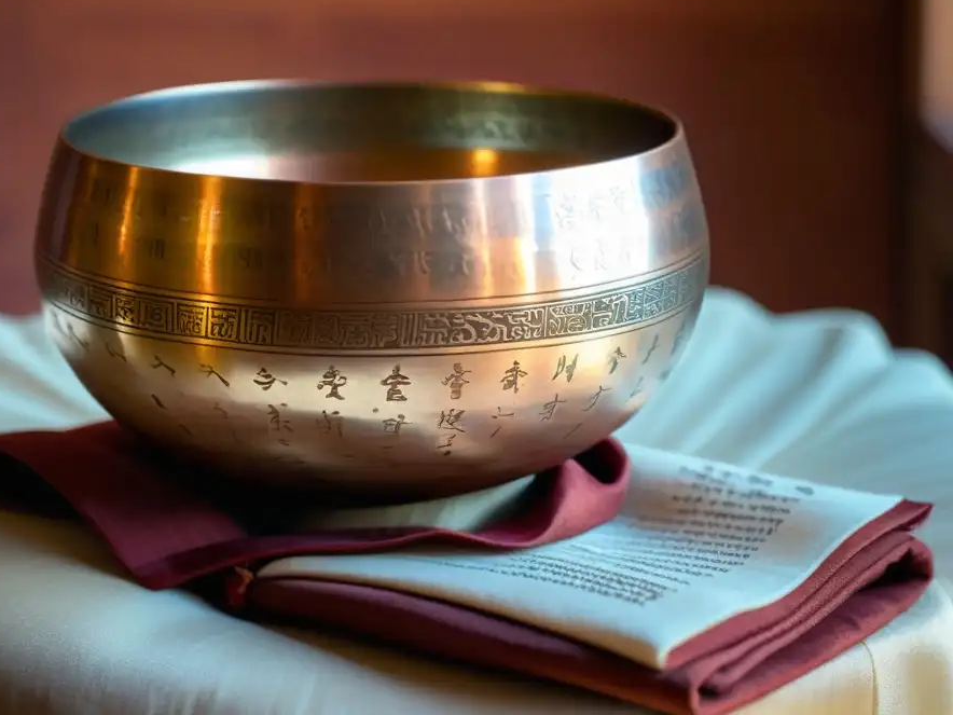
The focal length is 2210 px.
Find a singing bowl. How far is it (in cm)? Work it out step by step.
Position in the image: (372, 275)
Edge pixels: (41, 275), (704, 282)
Size in the image = √((704 − 41)² + (282 − 275)²) = 663 px
True size ≈ 16.4 cm
Depth = focal length × true size ÷ size in the image = 2210 × 16.4 ÷ 663 = 54.7 cm
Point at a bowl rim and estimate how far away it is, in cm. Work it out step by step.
Position in the image: (433, 85)
Edge pixels: (58, 129), (680, 121)
Size in the image = √((680 − 58)² + (129 − 121)²) = 622 px
True size ≈ 19.0 cm
Depth = focal length × true size ÷ size in the image = 2210 × 19.0 ÷ 622 = 67.5 cm
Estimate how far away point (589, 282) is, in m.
0.544
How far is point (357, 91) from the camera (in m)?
0.703
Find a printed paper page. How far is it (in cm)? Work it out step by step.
Position in the image: (639, 558)
Edge pixels: (260, 575), (896, 499)
Size in the image = √((896 − 260)² + (575 − 499)²) = 641 px
True size ≈ 16.0 cm
Depth = focal length × true size ÷ size in the image = 2210 × 16.0 ÷ 641 = 55.2 cm
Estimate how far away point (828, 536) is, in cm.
56.1
